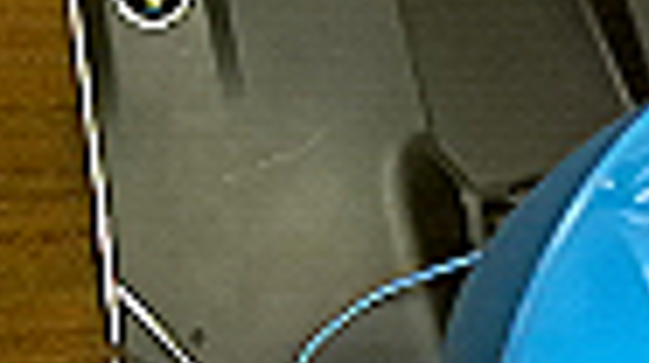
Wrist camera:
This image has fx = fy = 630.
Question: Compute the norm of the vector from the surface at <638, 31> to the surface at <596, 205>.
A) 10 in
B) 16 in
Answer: B)

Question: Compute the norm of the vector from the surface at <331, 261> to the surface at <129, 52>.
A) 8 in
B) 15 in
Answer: A)

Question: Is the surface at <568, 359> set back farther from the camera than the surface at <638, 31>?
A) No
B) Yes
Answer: A)

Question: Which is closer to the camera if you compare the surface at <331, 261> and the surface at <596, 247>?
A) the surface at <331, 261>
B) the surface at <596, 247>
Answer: B)

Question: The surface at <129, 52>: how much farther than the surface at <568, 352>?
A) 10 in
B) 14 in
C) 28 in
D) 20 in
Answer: A)

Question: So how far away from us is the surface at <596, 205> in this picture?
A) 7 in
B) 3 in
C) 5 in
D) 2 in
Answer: A)

